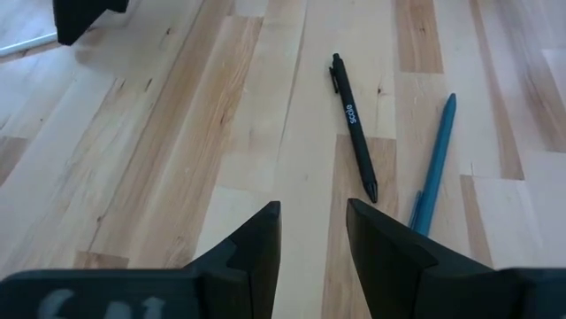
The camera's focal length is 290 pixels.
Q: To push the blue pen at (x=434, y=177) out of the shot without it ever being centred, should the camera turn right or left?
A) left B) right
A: A
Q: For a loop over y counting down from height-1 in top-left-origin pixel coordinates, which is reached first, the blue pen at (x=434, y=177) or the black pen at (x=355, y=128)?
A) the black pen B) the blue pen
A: B
